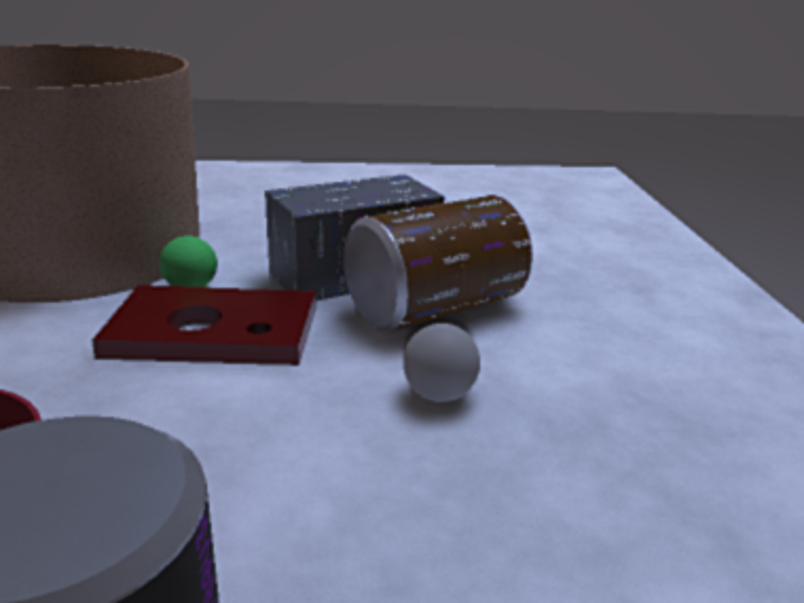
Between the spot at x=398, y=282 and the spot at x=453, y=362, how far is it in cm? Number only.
7.7
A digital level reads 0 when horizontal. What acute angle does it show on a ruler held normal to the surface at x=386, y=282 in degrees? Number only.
1
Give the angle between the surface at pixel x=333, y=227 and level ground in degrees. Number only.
90
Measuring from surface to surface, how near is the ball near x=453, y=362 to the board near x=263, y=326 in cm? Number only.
6.6
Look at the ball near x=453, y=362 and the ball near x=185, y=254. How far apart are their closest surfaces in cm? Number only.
17.5
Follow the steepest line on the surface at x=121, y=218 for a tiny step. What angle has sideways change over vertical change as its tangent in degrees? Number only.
2
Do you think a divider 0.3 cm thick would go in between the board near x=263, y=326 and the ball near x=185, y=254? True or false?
true
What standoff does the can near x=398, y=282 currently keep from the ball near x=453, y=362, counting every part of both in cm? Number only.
3.4
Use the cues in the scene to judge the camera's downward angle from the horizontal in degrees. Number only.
26
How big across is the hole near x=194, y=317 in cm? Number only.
3.2
